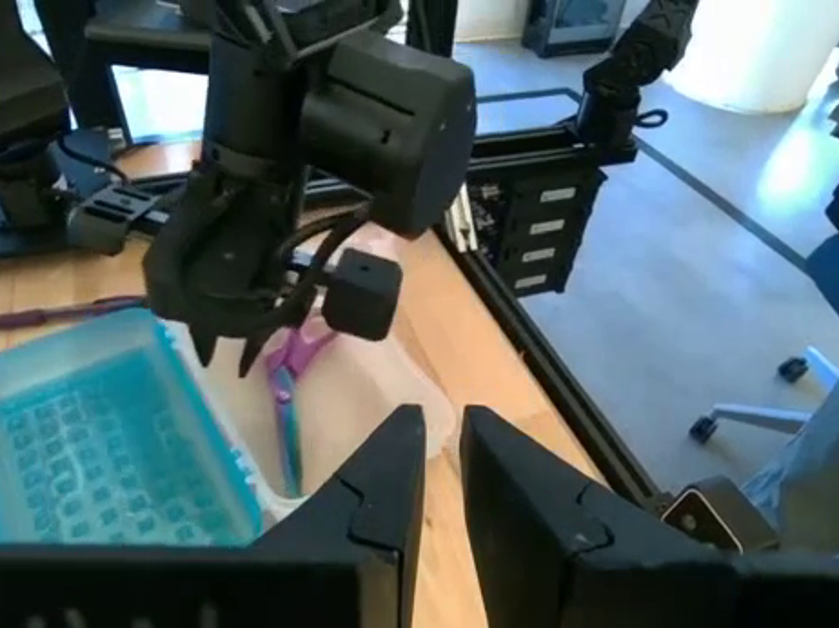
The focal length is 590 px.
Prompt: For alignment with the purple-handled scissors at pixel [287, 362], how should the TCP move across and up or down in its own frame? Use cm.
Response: left: 8.7 cm / down: 11.6 cm

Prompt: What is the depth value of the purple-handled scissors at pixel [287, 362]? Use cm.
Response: 44.2 cm

